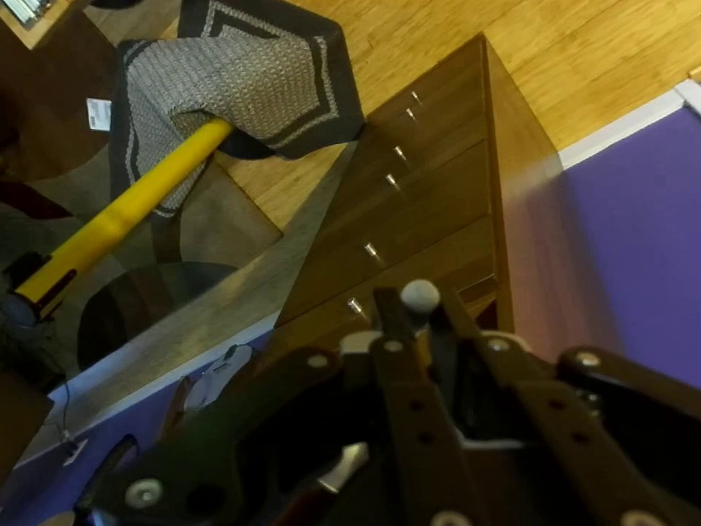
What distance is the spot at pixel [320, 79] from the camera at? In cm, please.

roughly 148.2 cm

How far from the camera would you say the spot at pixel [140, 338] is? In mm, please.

roughly 2210 mm

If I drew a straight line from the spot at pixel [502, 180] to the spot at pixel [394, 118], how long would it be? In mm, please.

roughly 691 mm

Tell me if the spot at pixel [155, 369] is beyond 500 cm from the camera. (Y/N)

N

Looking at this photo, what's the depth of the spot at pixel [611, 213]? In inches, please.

roughly 45.2 in

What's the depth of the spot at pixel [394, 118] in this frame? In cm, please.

roughly 133.5 cm

